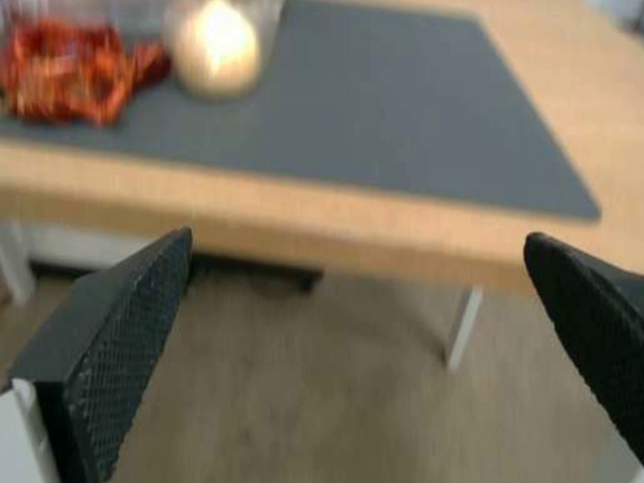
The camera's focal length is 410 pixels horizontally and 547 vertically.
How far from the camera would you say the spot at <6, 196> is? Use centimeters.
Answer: That's 24 centimeters.
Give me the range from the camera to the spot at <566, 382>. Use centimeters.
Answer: Around 110 centimeters.
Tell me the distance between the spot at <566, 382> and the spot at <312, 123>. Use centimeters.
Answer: ~109 centimeters
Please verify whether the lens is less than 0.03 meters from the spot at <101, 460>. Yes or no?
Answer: no
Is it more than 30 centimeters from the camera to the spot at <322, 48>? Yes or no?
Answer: yes
